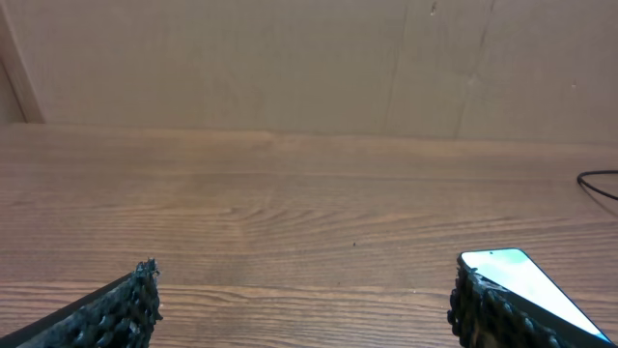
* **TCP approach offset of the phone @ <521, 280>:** 15.8 cm
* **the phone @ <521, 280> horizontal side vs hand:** right
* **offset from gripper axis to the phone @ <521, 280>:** 20.9 cm to the right; 15.6 cm down
